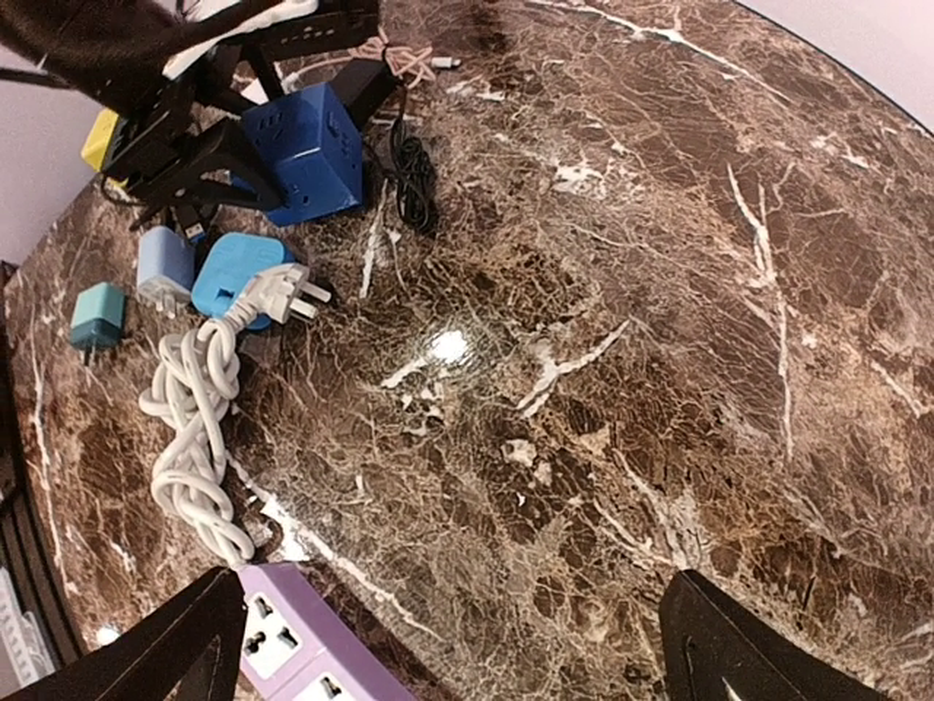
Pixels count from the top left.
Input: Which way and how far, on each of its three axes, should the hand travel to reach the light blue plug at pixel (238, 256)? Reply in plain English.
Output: Looks like 137 mm to the left, 15 mm up and 229 mm forward.
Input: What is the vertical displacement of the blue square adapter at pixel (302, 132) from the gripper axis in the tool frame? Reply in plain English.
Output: 89 mm up.
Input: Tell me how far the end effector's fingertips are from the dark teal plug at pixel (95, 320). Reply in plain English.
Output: roughly 343 mm
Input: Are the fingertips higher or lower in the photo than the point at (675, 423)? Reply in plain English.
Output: In the photo, the fingertips appear lower than the point at (675, 423).
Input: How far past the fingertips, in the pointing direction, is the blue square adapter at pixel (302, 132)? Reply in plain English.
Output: Close to 218 mm.
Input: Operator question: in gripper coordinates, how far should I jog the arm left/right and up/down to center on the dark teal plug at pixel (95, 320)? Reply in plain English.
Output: The in-plane displacement from the gripper axis to the dark teal plug at pixel (95, 320) amounts to 263 mm to the left and 22 mm down.
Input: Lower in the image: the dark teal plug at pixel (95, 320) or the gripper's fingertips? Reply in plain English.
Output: In the image, the gripper's fingertips appear lower than the dark teal plug at pixel (95, 320).
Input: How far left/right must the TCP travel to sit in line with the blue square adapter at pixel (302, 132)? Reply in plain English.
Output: Just about 85 mm to the left.
